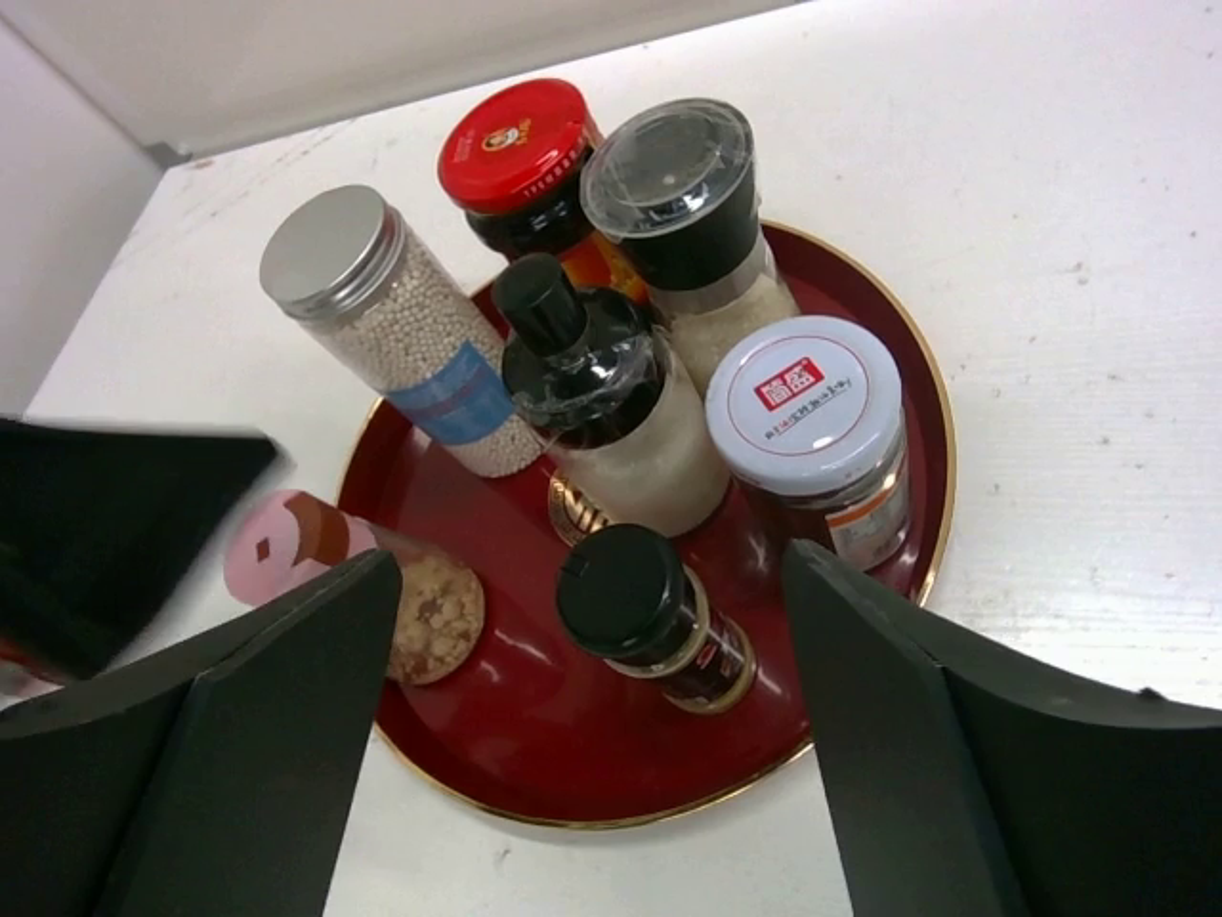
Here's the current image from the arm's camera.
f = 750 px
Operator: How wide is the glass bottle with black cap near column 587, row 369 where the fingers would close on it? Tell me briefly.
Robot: Just about 5.4 cm.
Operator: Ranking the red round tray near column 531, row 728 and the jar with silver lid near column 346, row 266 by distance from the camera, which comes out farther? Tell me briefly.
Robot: Probably the red round tray.
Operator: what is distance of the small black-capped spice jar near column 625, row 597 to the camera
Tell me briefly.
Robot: Depth: 21.7 cm.
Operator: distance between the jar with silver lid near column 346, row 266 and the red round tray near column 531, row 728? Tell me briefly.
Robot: Straight line: 20.2 cm.
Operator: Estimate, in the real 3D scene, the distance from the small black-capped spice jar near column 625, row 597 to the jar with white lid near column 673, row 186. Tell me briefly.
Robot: Around 13.4 cm, point to point.
